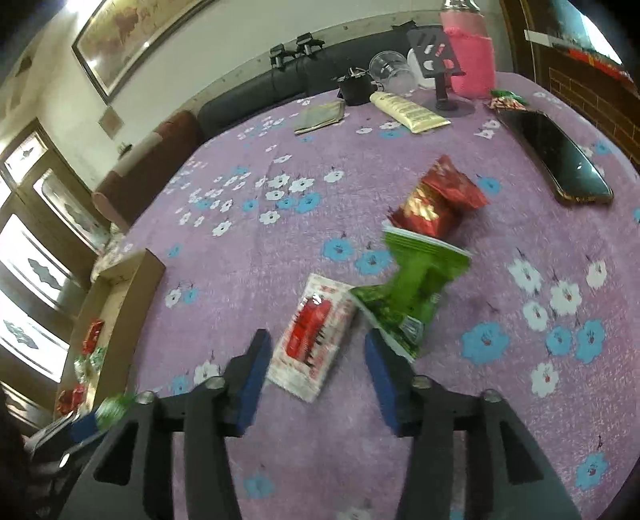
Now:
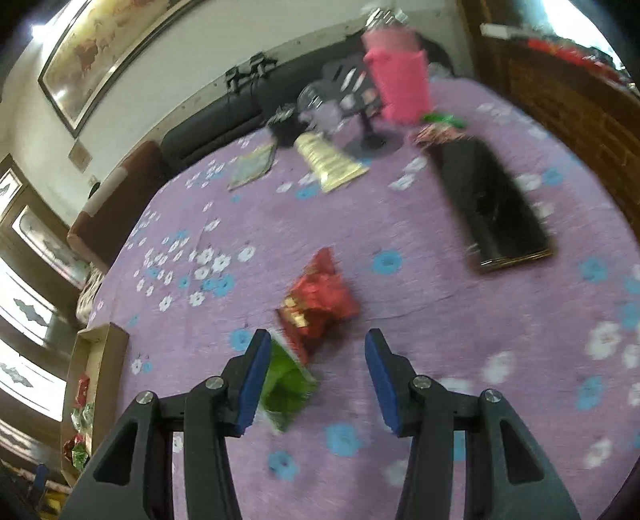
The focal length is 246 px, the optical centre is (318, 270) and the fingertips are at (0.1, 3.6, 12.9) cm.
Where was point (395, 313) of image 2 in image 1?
[508, 220]
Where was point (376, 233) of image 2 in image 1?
[473, 164]
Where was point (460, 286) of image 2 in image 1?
[552, 210]
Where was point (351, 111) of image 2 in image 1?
[432, 73]
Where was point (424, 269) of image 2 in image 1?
[521, 194]
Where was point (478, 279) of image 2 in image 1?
[564, 208]
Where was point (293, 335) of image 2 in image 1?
[420, 228]
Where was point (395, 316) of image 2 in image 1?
[508, 222]
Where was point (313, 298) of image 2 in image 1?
[447, 190]
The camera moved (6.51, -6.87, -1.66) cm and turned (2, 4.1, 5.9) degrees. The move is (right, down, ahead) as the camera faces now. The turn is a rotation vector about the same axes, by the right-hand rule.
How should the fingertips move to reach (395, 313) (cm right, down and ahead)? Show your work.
Same point in image 1: (508, 220)
Lens distortion: too large to triangulate
Depth by eye: about 15.6 cm
Right of the camera: about 5.1 cm
Down from the camera: about 2.9 cm
From the fingertips = (right, down, depth) - fingertips = (5.1, 2.9, 15.6) - (0.1, 3.6, 12.9) = (5.0, -0.7, 2.7) cm
Between the fingers? no
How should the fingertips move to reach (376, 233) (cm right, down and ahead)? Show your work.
Same point in image 1: (473, 164)
Lens distortion: too large to triangulate
Depth by eye: about 20.0 cm
Right of the camera = (x - centre x) * depth / focal length = (376 - 318) * 20.0 / 246 = 4.7 cm
Down from the camera = (y - centre y) * depth / focal length = (233 - 270) * 20.0 / 246 = -3.0 cm
From the fingertips = (right, down, depth) - fingertips = (4.7, -3.0, 20.0) - (0.1, 3.6, 12.9) = (4.6, -6.6, 7.1) cm
Between the fingers? no
